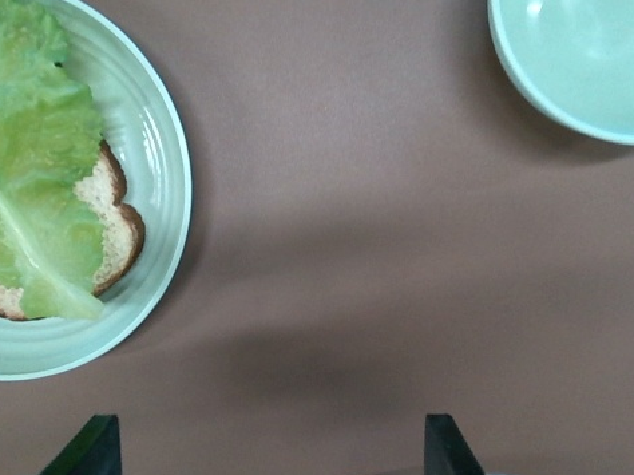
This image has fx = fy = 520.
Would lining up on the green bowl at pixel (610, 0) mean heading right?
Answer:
yes
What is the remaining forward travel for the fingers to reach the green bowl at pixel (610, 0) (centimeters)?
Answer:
~10.2 centimeters
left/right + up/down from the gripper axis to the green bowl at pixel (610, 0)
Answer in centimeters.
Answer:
15.9 centimeters to the right and 16.6 centimeters up
